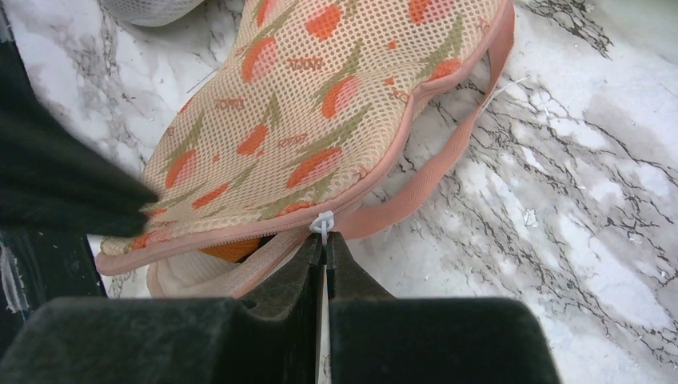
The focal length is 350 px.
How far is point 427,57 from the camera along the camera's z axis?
18.2 cm

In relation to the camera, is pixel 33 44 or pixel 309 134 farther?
pixel 33 44

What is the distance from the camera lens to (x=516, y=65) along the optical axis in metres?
0.227

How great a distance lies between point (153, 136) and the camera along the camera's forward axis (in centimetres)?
26.8

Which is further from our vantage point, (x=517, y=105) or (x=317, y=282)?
(x=517, y=105)

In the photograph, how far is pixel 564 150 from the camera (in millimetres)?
211

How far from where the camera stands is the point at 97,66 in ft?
0.966

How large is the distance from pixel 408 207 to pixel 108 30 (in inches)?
11.88

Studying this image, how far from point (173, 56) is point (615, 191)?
328 mm

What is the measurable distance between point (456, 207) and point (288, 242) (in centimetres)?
11.8

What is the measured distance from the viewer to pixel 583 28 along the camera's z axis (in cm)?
22.4

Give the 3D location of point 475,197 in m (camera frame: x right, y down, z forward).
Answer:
(0.083, 0.002, 0.216)

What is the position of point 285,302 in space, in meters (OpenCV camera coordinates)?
(-0.012, 0.023, 0.074)

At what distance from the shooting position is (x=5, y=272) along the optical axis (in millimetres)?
266

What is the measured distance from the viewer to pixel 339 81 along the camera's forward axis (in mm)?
185

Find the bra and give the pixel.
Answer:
(232, 249)

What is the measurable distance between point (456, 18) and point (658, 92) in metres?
0.137
